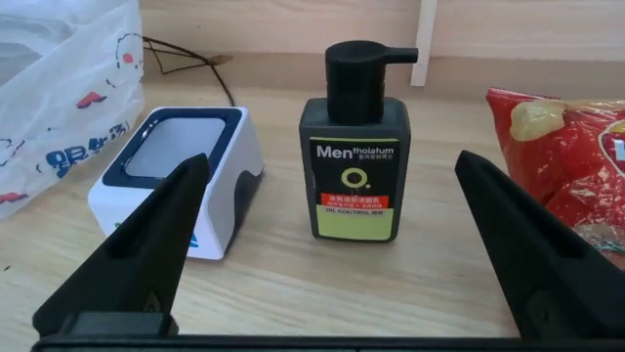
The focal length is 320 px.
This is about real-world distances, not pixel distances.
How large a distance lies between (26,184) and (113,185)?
0.138 m

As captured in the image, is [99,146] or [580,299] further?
[99,146]

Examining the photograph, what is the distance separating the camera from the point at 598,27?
0.360 m

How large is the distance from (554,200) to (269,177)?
0.211 meters

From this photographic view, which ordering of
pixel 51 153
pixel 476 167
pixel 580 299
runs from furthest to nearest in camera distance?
pixel 51 153 > pixel 476 167 > pixel 580 299

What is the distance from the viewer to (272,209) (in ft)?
0.860

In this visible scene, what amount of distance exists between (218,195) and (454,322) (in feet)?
0.540

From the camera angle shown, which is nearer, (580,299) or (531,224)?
(580,299)

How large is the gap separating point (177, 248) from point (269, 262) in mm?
139

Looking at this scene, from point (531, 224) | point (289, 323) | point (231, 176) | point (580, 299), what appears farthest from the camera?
point (231, 176)

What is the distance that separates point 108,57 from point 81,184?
134 millimetres

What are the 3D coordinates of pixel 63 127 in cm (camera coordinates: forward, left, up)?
(30.0, 23.7, 4.5)

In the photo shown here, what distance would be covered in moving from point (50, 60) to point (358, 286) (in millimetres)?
336

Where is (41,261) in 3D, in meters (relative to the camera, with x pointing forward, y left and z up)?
(0.246, 0.212, -0.068)

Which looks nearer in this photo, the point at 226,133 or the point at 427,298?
the point at 427,298

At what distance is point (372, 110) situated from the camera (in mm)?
169

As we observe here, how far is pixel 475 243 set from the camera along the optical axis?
0.215 m

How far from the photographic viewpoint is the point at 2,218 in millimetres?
285

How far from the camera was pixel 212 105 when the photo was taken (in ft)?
1.419

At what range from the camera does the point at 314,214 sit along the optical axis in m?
0.218

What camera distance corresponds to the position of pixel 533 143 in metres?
0.203

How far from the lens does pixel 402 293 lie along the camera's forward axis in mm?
196

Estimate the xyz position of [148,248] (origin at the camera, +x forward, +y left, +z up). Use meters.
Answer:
(0.078, 0.040, -0.018)
